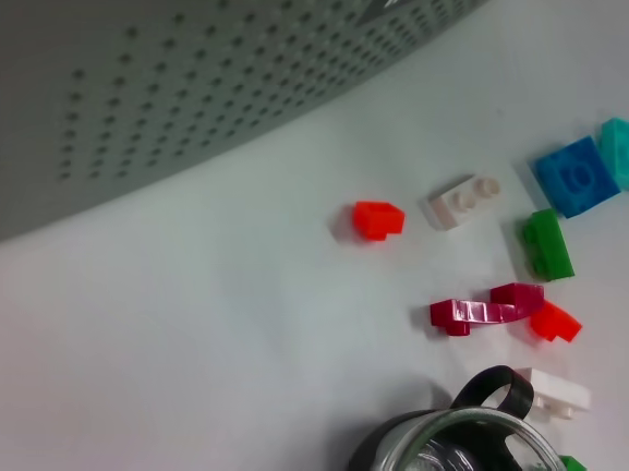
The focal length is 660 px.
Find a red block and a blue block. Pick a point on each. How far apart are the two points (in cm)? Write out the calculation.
Red block: pixel (375, 219), depth ≈ 26.8 cm
Blue block: pixel (577, 181), depth ≈ 31.7 cm
Gap across the image ≈ 10.4 cm
Depth gap = 31.7 − 26.8 = 4.9 cm
Total distance = √(gap across the image² + depth gap²) = √(10.4² + 4.9²) = 11.5 cm
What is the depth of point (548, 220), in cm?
29.7
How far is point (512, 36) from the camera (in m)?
0.344
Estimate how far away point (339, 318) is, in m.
0.266
